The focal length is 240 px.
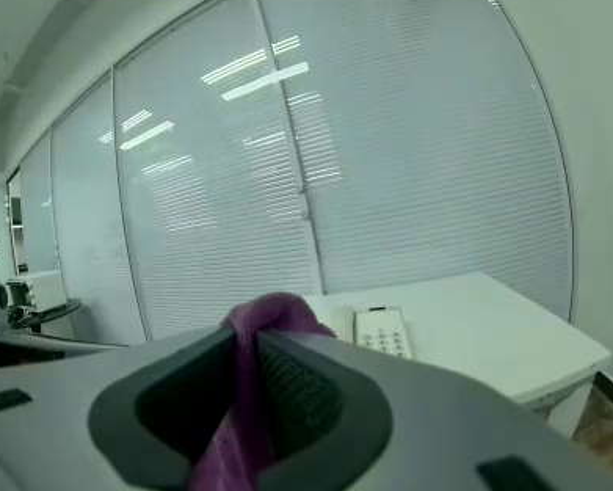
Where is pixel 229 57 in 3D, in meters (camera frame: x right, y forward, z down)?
(-0.334, 0.893, -0.922)

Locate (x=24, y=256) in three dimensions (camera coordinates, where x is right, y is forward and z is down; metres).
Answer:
(-3.477, 1.697, 0.339)

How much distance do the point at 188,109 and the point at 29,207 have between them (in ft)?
8.68

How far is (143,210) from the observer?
113.3 centimetres

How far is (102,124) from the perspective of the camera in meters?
1.11

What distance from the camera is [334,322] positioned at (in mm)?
547

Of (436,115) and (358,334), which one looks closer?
(358,334)

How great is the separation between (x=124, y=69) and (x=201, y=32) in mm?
686

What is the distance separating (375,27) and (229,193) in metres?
0.98

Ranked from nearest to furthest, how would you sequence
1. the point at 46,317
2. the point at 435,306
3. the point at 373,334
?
the point at 373,334 → the point at 435,306 → the point at 46,317

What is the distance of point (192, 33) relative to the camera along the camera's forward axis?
89.8cm

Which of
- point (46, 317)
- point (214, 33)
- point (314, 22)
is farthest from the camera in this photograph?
point (46, 317)

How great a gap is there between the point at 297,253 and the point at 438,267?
0.55m

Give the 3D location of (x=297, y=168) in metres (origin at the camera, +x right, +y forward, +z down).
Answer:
(-0.030, 0.921, -0.305)

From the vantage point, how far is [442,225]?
34.43 inches

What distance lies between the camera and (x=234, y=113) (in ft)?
3.09

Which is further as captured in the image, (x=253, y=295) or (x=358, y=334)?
(x=253, y=295)

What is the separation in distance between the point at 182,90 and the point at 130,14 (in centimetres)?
104.5

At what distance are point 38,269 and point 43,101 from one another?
197.0cm

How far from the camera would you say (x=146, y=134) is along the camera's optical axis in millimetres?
1052

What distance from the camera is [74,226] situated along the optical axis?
1317mm

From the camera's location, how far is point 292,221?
0.97 m

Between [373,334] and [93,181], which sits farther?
[93,181]
